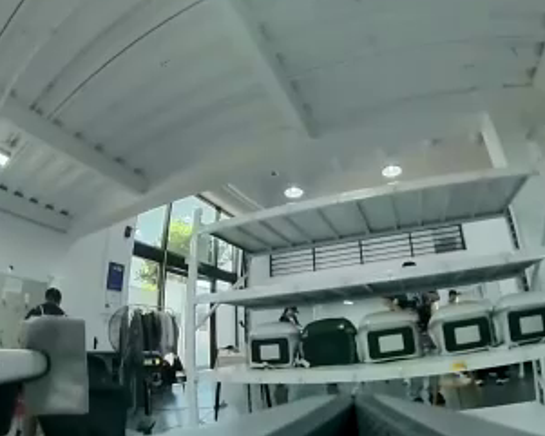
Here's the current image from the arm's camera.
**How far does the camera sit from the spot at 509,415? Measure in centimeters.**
Around 85.5 centimeters.

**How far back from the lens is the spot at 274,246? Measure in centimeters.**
211.6 centimeters, roughly.

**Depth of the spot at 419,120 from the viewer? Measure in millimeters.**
I'd estimate 1923 millimeters.

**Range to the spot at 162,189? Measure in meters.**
2.971 meters.

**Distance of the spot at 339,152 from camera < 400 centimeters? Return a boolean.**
True

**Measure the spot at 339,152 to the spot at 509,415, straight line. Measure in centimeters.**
Roughly 220.5 centimeters.

